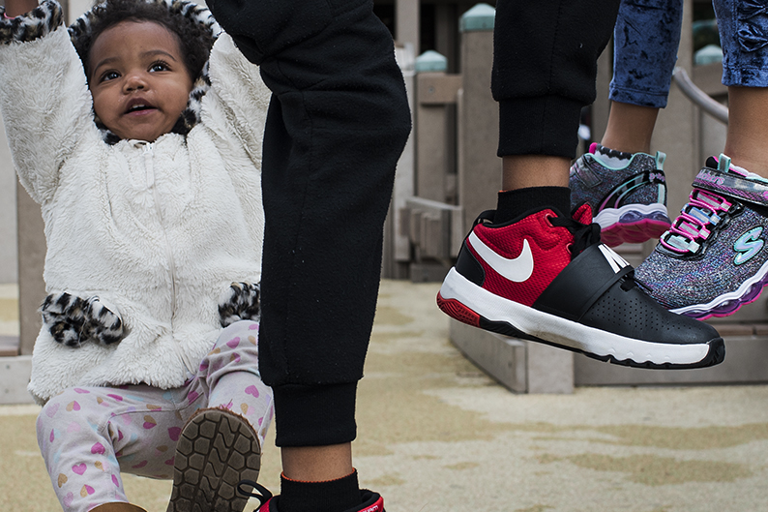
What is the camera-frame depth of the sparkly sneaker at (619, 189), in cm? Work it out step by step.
Opposite edges: (617, 157), (617, 247)
Actual size across the line of sight ~ 11.3 cm
Apparent size = 247 - 157 = 90 px
Focal length ~ 1440 px
Distance from the camera = focal length * actual size / apparent size = 1440 * 11.3 / 90 = 180.8 cm
